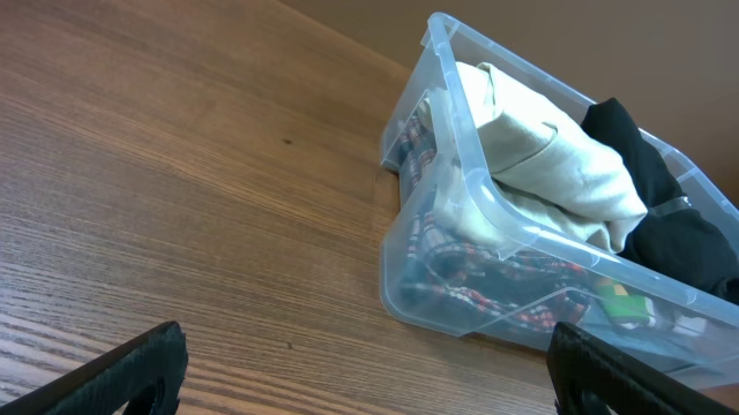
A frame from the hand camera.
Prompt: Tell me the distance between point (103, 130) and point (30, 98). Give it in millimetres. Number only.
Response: 48

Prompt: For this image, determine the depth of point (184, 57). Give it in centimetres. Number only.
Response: 35.7

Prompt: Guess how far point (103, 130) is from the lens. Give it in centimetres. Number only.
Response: 26.4

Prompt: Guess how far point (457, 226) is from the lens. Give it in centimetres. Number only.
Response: 20.2

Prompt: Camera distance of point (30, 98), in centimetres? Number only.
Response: 25.4

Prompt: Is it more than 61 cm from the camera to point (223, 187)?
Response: Nope

